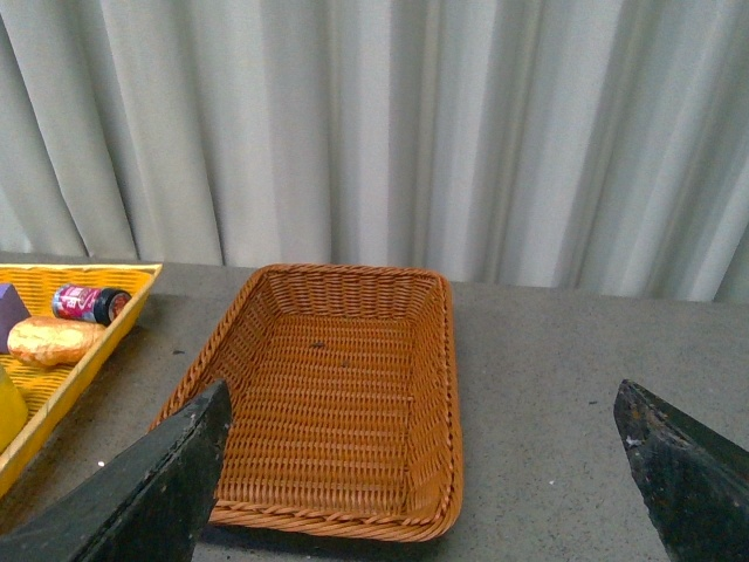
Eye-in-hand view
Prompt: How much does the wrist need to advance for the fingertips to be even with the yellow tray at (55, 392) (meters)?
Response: 0.235 meters.

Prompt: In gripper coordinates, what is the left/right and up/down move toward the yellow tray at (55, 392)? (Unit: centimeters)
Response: Left by 29.6 centimeters, then down by 22.1 centimeters.

